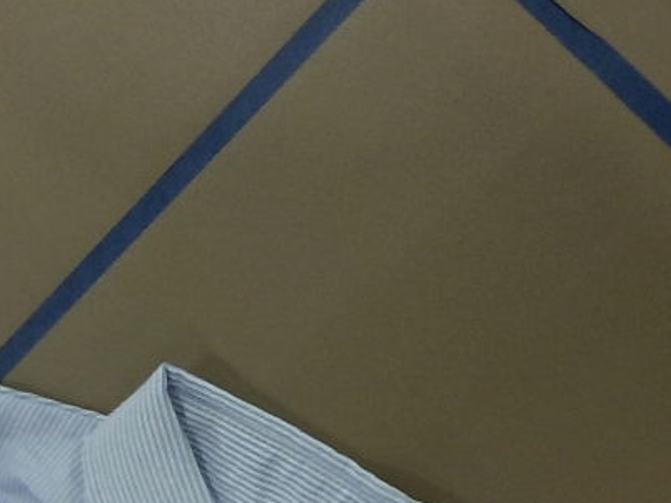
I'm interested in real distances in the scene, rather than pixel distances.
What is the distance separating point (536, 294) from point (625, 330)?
2.9cm

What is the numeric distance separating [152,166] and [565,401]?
166 mm

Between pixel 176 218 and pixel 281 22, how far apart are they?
80 mm

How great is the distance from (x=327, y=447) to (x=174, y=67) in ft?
0.486

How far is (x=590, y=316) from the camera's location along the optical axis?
0.252 meters

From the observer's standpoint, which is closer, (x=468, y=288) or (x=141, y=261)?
(x=468, y=288)

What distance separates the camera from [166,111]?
11.18 inches

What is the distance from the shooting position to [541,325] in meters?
0.255

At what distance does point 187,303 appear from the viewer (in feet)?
0.920

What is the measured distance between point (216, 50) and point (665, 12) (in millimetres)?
150

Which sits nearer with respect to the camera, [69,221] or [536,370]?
[536,370]

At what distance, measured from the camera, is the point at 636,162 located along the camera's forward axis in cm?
25.2

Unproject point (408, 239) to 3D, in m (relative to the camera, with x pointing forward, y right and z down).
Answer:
(0.266, 0.025, -0.004)

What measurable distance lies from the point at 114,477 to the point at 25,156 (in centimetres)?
12.8

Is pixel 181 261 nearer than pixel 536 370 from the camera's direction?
No

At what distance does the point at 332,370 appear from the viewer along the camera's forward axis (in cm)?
26.8

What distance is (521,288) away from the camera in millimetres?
258

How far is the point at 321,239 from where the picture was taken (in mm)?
272

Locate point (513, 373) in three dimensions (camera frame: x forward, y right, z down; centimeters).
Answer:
(25.6, 5.8, 4.0)

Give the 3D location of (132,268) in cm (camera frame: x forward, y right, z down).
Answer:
(28.5, -7.6, 0.6)

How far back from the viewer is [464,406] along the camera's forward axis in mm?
258
